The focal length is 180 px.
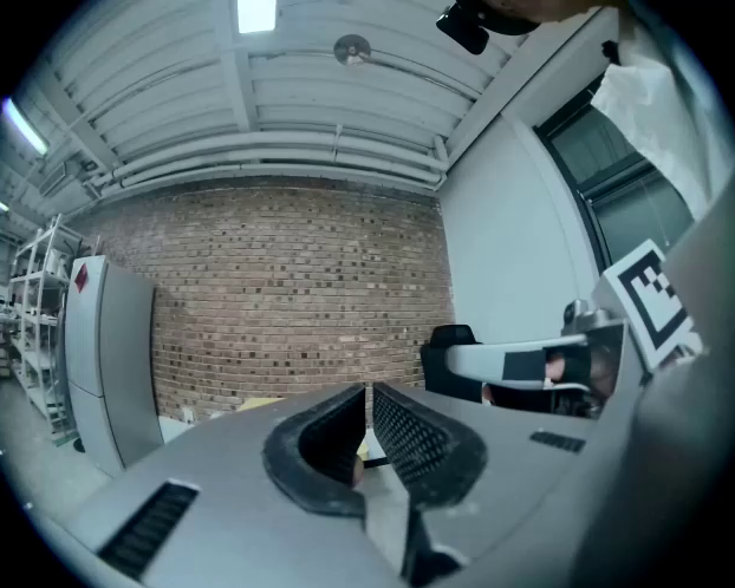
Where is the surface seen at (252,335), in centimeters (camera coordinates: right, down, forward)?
(-84.4, 30.9, 115.6)

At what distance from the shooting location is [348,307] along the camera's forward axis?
1.368 metres

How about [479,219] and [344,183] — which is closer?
[479,219]

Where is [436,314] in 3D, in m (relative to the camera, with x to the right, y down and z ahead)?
(0.626, 0.188, 1.549)

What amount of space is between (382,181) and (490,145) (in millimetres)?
1081

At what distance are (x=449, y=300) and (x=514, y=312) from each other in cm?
62.7

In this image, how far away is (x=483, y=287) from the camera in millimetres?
1314

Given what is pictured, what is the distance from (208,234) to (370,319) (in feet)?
5.143

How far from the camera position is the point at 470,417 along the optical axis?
2.28 inches

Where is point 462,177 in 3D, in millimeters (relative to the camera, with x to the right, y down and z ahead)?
(953, -1169, 1474)

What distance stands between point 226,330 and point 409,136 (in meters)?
2.343

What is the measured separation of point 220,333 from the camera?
109.3 centimetres

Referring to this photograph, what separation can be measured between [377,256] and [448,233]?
0.852 m

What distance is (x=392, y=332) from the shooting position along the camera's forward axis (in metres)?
1.419

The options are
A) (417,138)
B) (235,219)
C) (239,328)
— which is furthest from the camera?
(417,138)

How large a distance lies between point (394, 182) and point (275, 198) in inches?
45.89

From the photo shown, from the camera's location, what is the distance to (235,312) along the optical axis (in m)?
1.152

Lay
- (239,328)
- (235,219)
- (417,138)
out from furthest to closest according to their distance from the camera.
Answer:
1. (417,138)
2. (235,219)
3. (239,328)

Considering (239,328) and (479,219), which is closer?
(239,328)

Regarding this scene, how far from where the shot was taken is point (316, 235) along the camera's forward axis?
140.7 cm

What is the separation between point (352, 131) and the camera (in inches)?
50.69

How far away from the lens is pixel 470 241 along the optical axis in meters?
1.447
